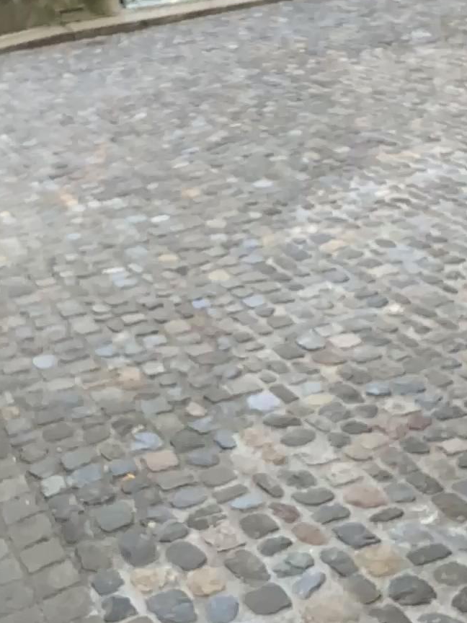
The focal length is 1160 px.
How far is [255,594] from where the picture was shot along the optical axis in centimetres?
247

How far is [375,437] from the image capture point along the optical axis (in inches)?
121

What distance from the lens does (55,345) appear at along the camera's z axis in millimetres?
3872

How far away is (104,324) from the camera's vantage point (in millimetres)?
3991

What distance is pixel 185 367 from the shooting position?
3599 millimetres

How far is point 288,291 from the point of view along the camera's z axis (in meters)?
4.10

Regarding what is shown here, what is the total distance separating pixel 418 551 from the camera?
256 centimetres

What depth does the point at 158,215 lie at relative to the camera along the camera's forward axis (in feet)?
16.2

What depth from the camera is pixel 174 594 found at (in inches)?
98.8
